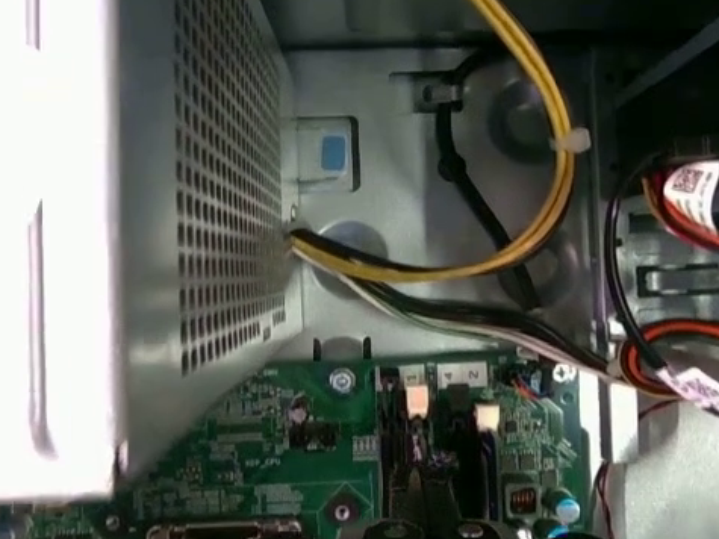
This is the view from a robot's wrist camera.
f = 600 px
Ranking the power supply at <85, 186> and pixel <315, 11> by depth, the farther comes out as pixel <315, 11>.
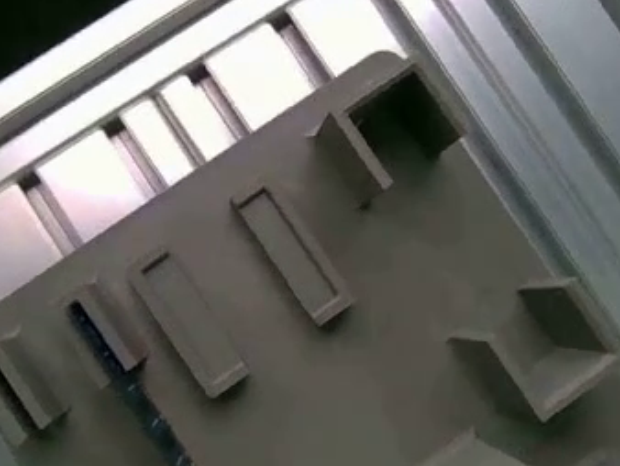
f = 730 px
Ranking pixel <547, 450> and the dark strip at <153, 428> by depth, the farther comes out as pixel <547, 450>.
